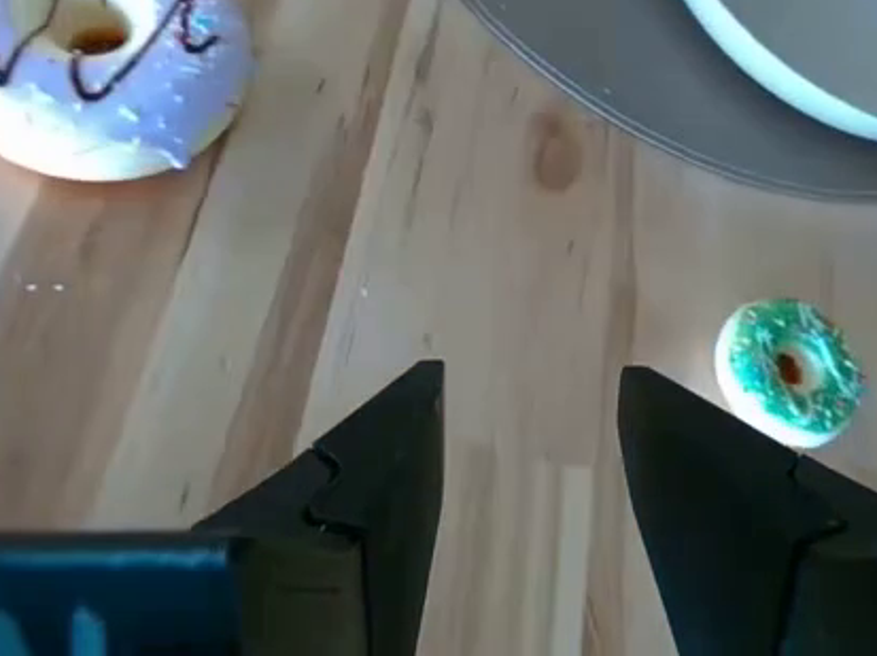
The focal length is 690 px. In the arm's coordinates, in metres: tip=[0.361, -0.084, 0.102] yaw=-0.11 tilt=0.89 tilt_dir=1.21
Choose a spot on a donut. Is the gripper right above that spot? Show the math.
Donut: at (86, 47)
Going straight down, the gripper lands at: (419, 515)
Gap right in the image ≈ -0.112 m
Gap up in the image ≈ 0.123 m
Image right, in the arm's axes = (cos(yaw), sin(yaw)) = (cos(-0.11), sin(-0.11)) = (0.994, -0.110)
Image up, in the arm's axes = (-sin(yaw), cos(yaw)) = (0.110, 0.994)
Move = gap right × image right + gap up × image up = -0.112 × (0.994, -0.110) + 0.123 × (0.110, 0.994) = (-0.098, 0.135) m
New position = tip + move = (0.361, -0.084) + (-0.098, 0.135) = (0.263, 0.051) m
Length of the move = √((-0.098)² + 0.135²) = 0.167 m
Lined up (within 0.02 m)? 0.167 ≥ 0.02, so no
